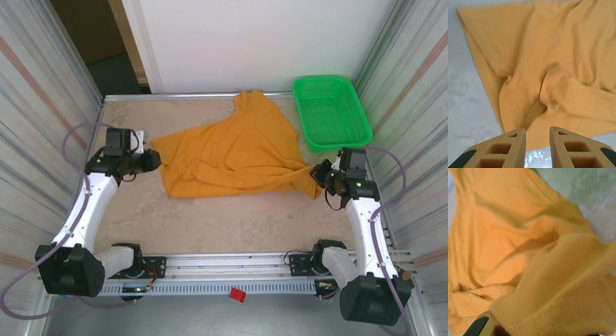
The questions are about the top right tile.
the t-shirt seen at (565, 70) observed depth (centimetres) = 31.2
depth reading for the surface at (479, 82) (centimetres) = 25.6
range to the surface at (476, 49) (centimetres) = 26.3
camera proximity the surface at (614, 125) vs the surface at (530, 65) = surface at (530, 65)
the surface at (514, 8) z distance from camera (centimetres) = 30.2
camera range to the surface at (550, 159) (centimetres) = 27.4
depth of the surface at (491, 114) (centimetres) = 25.3
